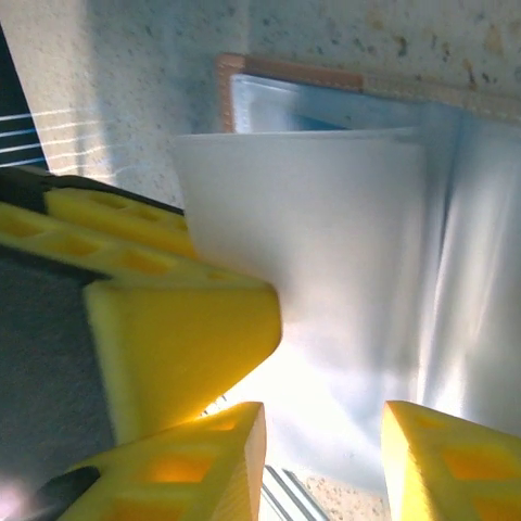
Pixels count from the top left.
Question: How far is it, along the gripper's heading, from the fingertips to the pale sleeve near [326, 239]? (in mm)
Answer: 15 mm.

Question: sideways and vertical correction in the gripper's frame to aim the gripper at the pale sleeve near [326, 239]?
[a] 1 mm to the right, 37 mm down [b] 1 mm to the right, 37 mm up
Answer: [b]

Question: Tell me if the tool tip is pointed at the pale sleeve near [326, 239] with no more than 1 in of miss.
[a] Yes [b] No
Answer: [b]

